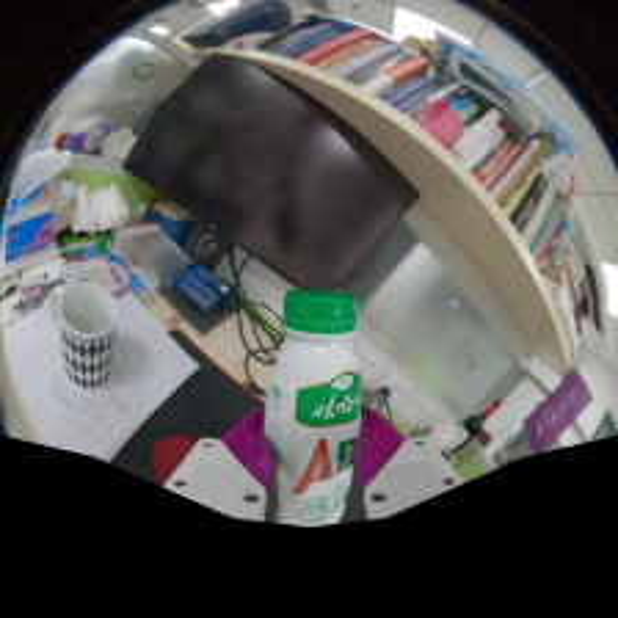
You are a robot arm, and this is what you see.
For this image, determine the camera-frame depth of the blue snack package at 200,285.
I'd estimate 463 mm.
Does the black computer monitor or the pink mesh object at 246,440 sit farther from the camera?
It's the black computer monitor.
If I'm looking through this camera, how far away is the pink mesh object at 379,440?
I'd estimate 95 mm.
